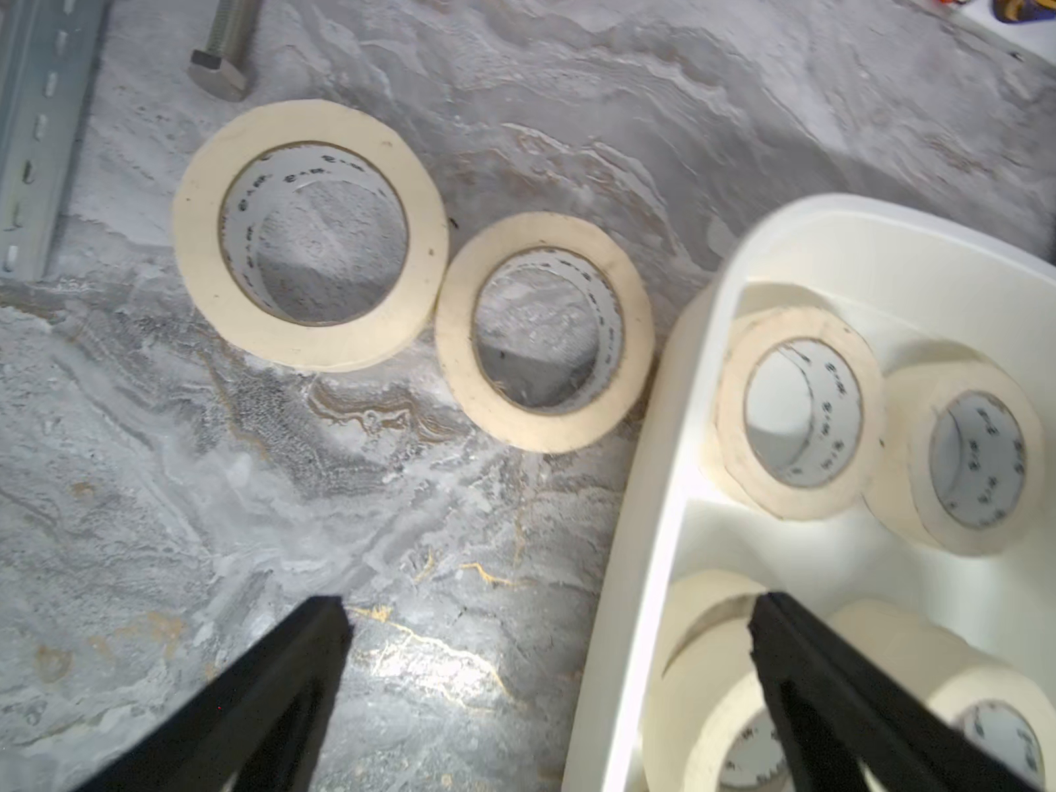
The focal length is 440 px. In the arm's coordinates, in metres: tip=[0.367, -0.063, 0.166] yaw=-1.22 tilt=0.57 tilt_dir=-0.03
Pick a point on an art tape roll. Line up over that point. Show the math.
Art tape roll: pixel (292, 144)
Where the gripper would land: (483, 487)
Gap right in the image ~ -0.090 m
Gap up in the image ~ 0.155 m
Image right, in the arm's axes = (cos(yaw), sin(yaw)) = (cos(-1.22), sin(-1.22)) = (0.344, -0.939)
Image up, in the arm's axes = (-sin(yaw), cos(yaw)) = (0.939, 0.344)
Move = gap right * image right + gap up * image up = -0.090 * (0.344, -0.939) + 0.155 * (0.939, 0.344) = (0.115, 0.138) m
Target = tip + move = (0.367, -0.063) + (0.115, 0.138) = (0.482, 0.075) m
Distance to move = sqrt(0.115**2 + 0.138**2) = 0.180 m
Lined up before the move (within 0.02 m)? 0.180 >= 0.02, so no
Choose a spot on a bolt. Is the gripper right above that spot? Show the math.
Bolt: pixel (218, 75)
Where the gripper would land: (483, 487)
Gap right in the image ~ -0.129 m
Gap up in the image ~ 0.191 m
Image right, in the arm's axes = (cos(yaw), sin(yaw)) = (cos(-1.22), sin(-1.22)) = (0.344, -0.939)
Image up, in the arm's axes = (-sin(yaw), cos(yaw)) = (0.939, 0.344)
Move = gap right * image right + gap up * image up = -0.129 * (0.344, -0.939) + 0.191 * (0.939, 0.344) = (0.135, 0.187) m
Target = tip + move = (0.367, -0.063) + (0.135, 0.187) = (0.502, 0.124) m
Distance to move = sqrt(0.135**2 + 0.187**2) = 0.231 m
Lined up (within 0.02 m)? 0.231 >= 0.02, so no
